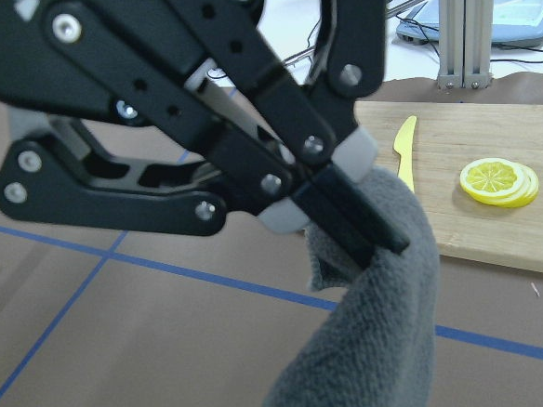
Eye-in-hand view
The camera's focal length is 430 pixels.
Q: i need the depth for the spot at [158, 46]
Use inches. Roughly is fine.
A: 4 in.
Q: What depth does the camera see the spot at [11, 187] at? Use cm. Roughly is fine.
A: 12 cm.
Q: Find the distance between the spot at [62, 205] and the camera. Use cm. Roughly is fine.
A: 13 cm.
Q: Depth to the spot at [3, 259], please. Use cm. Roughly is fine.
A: 63 cm.
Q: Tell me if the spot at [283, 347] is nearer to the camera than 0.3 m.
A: Nope.
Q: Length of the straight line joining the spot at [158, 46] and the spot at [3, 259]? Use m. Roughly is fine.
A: 0.65 m.
